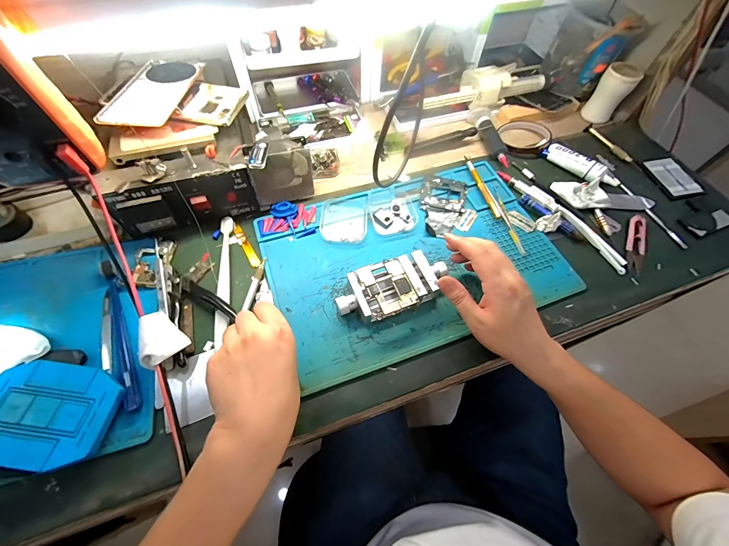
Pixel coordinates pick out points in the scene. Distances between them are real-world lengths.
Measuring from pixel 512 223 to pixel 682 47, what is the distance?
323mm

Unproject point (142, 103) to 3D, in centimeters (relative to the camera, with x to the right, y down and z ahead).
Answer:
(-25.4, -19.4, 35.5)

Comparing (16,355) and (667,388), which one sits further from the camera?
(667,388)

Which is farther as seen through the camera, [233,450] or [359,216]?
[359,216]

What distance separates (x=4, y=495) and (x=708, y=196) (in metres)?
0.904

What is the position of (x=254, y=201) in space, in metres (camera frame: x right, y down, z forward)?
(-0.148, -0.096, 0.418)

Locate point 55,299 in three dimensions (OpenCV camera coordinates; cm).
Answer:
(-35.5, 3.1, 35.6)

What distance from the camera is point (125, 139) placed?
348 millimetres

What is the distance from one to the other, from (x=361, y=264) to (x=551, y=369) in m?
0.238

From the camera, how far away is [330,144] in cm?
50.2

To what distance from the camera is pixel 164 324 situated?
319 mm

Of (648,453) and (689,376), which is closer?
(648,453)

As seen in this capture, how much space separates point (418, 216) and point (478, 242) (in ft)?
0.384

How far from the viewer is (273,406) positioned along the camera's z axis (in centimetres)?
23.9

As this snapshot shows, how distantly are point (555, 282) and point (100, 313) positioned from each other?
1.804 ft

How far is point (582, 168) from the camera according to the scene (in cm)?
47.9

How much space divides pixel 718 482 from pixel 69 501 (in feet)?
1.964

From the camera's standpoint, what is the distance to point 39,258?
15.11 inches

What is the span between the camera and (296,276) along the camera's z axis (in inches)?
15.35

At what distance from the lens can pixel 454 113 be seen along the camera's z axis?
1.852 feet

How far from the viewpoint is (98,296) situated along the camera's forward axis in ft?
1.200

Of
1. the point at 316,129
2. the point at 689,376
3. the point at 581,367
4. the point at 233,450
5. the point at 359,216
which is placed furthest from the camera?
the point at 689,376

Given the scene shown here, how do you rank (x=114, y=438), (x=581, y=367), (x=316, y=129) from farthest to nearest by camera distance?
(x=316, y=129), (x=581, y=367), (x=114, y=438)
